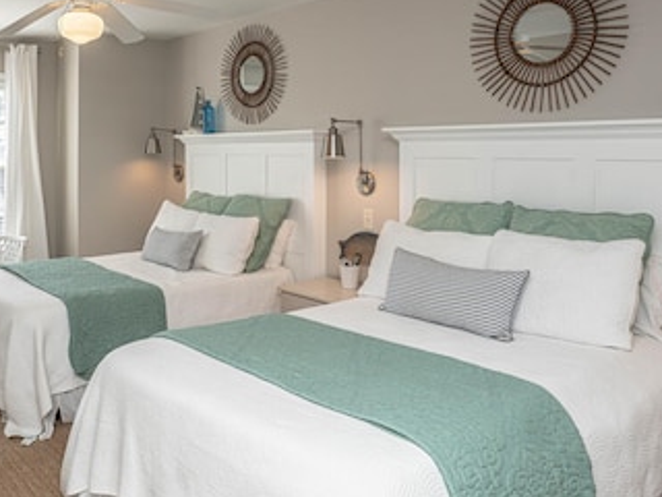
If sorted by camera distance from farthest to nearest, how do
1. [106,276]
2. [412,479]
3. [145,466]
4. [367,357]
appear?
[106,276] → [367,357] → [145,466] → [412,479]

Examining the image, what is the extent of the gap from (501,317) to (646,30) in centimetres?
140

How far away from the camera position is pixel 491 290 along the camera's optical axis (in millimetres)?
2856

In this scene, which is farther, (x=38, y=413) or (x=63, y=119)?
(x=63, y=119)

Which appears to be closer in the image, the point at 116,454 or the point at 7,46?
the point at 116,454

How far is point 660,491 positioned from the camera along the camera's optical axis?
2469 millimetres

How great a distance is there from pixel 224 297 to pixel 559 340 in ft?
6.25

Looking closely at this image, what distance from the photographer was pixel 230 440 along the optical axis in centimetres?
182

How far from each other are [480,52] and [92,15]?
6.45 ft

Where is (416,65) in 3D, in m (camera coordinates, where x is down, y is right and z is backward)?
(-1.02, 0.46, -3.96)

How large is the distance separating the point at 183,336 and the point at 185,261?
170cm

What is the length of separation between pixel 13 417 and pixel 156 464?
1.62 metres

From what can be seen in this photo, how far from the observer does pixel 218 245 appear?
14.0 feet

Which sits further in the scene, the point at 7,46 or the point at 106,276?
the point at 7,46

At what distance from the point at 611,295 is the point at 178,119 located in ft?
12.9

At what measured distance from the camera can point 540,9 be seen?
3434mm

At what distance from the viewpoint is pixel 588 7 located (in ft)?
10.8

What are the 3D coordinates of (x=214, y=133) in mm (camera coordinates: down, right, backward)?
(-881, -898, -5204)

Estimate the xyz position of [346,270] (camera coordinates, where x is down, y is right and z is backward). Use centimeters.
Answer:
(12, 7, -410)

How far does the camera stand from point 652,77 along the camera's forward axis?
316cm

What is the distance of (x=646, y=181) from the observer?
10.2ft

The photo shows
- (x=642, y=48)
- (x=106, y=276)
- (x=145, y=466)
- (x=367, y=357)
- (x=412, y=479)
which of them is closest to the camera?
(x=412, y=479)

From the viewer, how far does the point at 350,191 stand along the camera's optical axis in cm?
435
